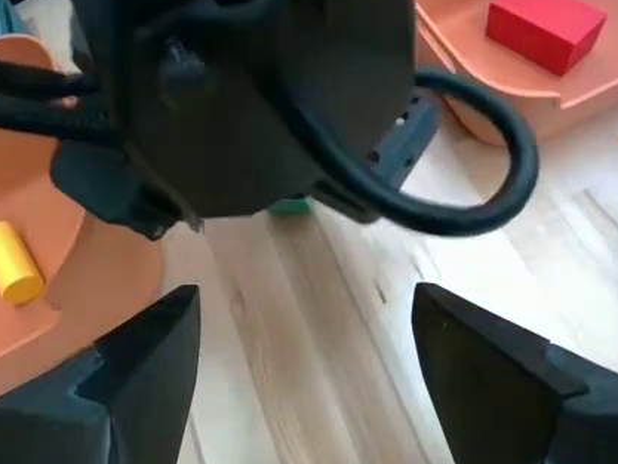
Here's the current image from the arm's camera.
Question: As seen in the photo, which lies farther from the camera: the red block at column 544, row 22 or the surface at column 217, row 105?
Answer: the red block at column 544, row 22

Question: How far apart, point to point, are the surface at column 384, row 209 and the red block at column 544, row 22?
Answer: 270 mm

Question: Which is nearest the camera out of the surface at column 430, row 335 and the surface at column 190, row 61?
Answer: the surface at column 190, row 61

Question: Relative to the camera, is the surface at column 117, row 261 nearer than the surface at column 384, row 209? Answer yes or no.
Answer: no

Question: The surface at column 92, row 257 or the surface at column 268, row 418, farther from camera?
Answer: the surface at column 268, row 418

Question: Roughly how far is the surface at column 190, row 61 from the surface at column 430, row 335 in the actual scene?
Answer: 69 mm

